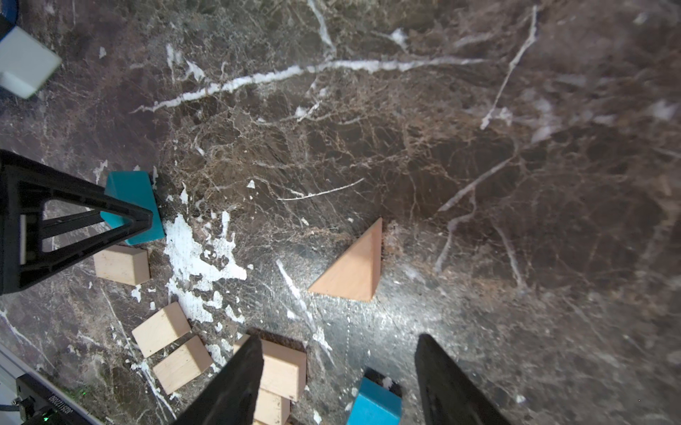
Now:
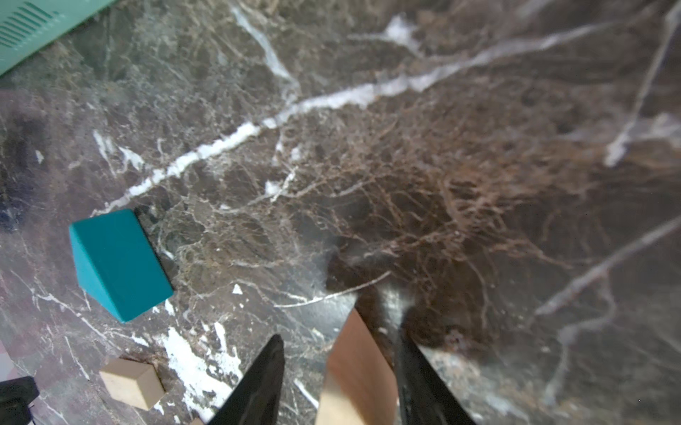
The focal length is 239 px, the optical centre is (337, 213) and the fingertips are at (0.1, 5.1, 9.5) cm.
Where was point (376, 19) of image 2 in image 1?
[388, 27]
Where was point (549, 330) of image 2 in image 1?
[444, 221]
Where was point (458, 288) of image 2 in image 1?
[400, 192]
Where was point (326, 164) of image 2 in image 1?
[340, 102]
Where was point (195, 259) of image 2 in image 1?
[223, 157]
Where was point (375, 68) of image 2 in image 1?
[381, 52]
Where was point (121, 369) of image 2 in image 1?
[118, 249]
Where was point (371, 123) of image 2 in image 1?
[373, 83]
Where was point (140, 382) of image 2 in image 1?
[135, 259]
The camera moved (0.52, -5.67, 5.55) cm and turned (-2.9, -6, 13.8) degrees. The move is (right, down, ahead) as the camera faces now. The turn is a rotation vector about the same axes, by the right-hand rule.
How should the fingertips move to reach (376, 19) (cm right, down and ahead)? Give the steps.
Match in image 1: (388, 27)
Lens distortion: small, but non-square pixels can throw off triangulation
Depth ≈ 7.6 cm
Right of the camera ≈ 1.2 cm
Down from the camera ≈ -5.8 cm
Offset = (right, down, depth) - fingertips = (1.2, -5.8, 7.6) - (0.1, 5.1, 9.5) = (1.1, -10.9, -1.9) cm
Between the fingers? no
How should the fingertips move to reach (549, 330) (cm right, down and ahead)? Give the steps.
Match in image 1: (444, 221)
Lens distortion: small
Corrected for the turn = (444, 221) rotated by (2.9, 6, -13.8) degrees = (473, 179)
Shift in y = 179 - 330 = -151 px
Pixels from centre = 179 - 213 = -34 px
Depth = (focal length × move down - pixels from centre × move ahead) / shift = (239 × (-5.67) - (-34) × 5.55) / (-151) = (-1355.13 - (-188.7)) / (-151) = -1166.43 / (-151) = 7.7 cm
Right of the camera ≈ 6.9 cm
Down from the camera ≈ 3.6 cm
Offset = (right, down, depth) - fingertips = (6.9, 3.6, 7.7) - (0.1, 5.1, 9.5) = (6.8, -1.5, -1.8) cm
Between the fingers? no
